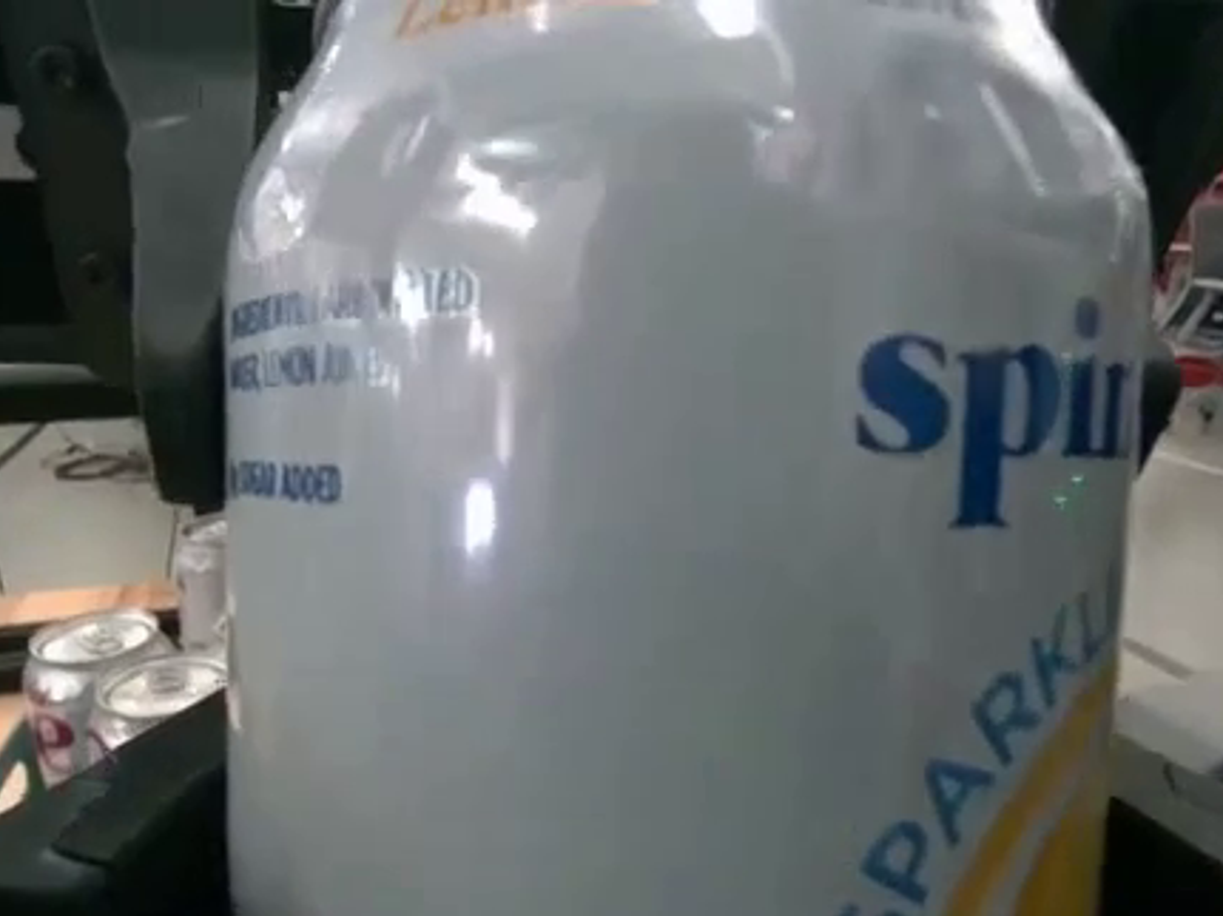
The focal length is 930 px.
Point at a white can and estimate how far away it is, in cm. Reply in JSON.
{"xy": [689, 325], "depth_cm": 5.1}
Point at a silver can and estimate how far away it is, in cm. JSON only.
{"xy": [100, 641], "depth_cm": 41.1}
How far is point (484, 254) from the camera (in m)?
0.053
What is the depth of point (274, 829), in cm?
6.4
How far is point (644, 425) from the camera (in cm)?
5.2
